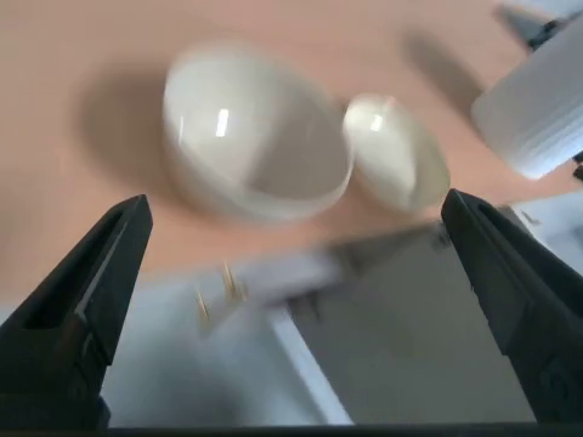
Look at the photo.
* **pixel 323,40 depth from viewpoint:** 588 mm
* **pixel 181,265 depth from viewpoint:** 269 mm
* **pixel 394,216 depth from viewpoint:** 420 mm
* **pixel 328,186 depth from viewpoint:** 309 mm
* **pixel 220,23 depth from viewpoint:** 477 mm
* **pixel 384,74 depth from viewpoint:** 621 mm
